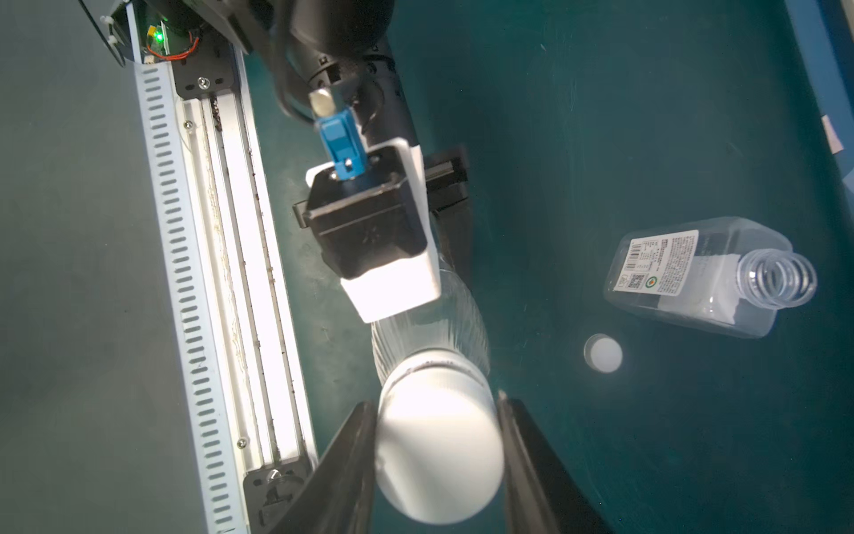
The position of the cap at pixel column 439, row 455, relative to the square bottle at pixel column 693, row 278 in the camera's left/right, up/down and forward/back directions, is 221 millimetres to the left, 32 millimetres down and 167 millimetres back.
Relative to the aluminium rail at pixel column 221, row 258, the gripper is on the right.
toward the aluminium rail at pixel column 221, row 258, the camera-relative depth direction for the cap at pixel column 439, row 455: farther
